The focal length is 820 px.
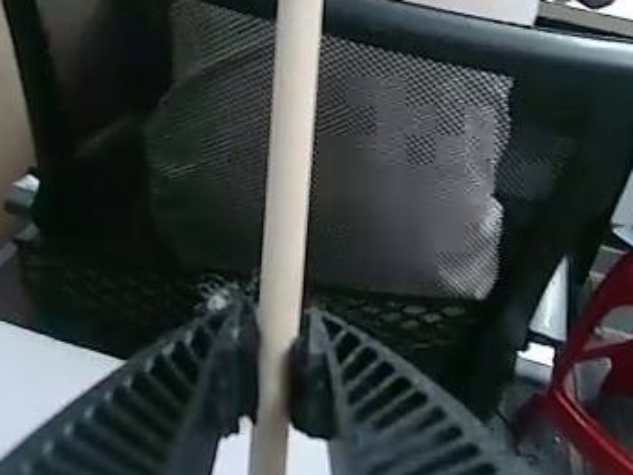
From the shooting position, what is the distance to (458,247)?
0.637m

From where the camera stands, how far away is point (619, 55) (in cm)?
48.2

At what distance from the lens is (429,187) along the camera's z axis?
0.608 m

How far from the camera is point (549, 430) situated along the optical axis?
1.501 meters

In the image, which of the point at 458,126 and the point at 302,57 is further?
the point at 458,126

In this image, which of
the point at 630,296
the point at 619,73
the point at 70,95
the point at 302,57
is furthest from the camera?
the point at 630,296

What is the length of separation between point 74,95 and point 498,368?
1.382 ft

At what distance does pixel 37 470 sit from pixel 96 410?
1.2 centimetres

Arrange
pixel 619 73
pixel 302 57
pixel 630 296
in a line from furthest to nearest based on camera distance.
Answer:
pixel 630 296, pixel 619 73, pixel 302 57

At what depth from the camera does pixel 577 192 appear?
0.565m

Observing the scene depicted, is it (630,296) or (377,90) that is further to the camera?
(630,296)

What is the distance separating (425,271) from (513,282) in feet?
0.223

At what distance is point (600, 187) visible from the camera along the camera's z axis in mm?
553

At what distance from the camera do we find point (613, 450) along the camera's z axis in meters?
1.353

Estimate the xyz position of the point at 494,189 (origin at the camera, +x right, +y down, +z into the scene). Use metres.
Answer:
(0.130, -0.036, 0.603)

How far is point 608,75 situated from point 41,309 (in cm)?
55.6

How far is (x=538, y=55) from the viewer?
0.494 metres

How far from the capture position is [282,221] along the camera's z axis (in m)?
0.134

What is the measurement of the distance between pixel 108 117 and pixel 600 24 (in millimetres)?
947

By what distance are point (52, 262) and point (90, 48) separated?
22.2 cm

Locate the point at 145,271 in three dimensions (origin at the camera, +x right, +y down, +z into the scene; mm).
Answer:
(-154, 30, 741)

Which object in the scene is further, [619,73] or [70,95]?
[70,95]

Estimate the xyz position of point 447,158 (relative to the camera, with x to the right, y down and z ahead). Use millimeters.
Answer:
(94, -57, 589)
